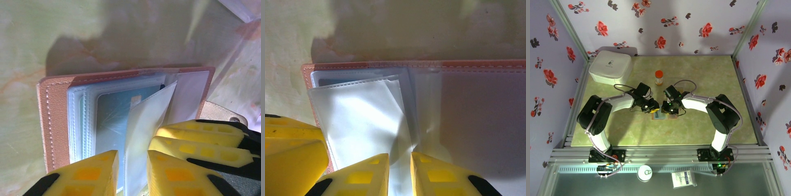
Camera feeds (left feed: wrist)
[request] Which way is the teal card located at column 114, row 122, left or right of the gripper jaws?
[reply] left
